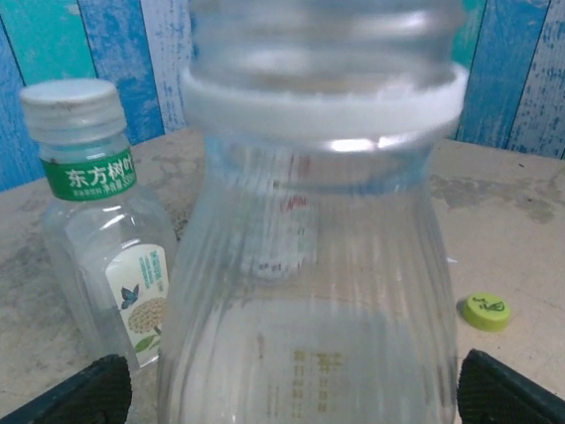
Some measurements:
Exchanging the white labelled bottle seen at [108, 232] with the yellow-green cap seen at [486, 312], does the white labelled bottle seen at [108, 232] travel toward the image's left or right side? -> Right.
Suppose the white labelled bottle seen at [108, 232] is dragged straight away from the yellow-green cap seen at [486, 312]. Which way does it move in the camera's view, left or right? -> Left.
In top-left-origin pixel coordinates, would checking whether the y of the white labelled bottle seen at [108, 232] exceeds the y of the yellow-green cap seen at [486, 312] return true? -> No.
